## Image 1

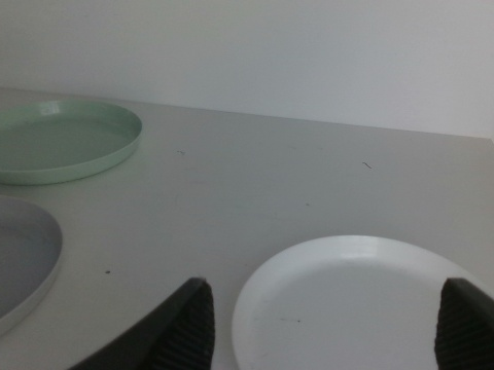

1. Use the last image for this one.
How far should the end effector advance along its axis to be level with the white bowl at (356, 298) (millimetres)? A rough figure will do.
I'd say 202 mm.
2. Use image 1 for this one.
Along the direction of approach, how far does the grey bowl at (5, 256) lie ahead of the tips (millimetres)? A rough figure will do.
222 mm more.
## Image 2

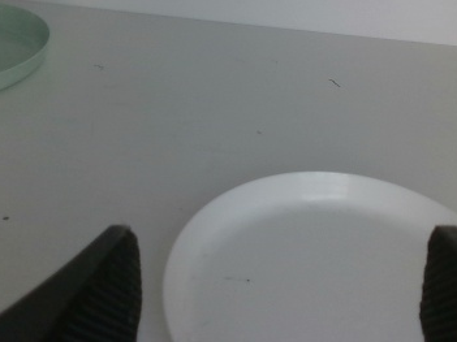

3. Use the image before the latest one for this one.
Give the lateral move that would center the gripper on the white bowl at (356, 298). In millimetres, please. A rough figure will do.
For the white bowl at (356, 298): 32 mm right.
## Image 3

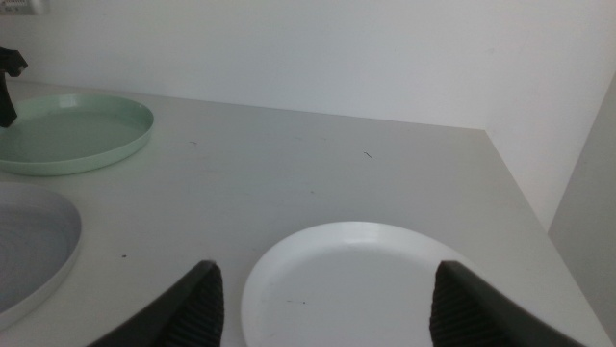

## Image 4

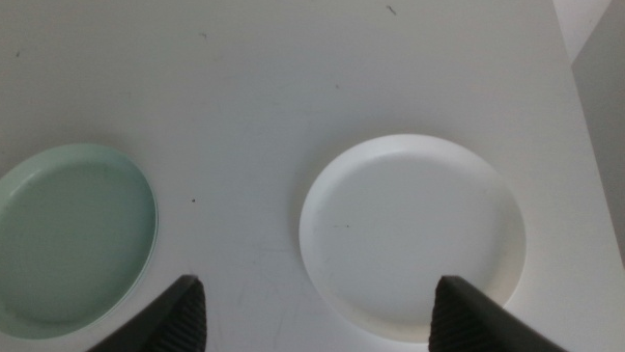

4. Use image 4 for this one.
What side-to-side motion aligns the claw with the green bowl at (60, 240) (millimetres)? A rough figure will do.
For the green bowl at (60, 240): 232 mm left.
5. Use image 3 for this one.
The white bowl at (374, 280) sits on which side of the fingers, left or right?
Going by the photo, right.
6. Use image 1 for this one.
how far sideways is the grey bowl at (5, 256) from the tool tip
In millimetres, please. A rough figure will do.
Something like 242 mm left.
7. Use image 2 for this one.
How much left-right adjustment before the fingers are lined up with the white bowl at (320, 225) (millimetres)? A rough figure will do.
About 34 mm right.
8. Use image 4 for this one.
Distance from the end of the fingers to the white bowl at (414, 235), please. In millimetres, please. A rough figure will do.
Close to 313 mm.
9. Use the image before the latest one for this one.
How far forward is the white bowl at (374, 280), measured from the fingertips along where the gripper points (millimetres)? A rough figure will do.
Estimated 202 mm.
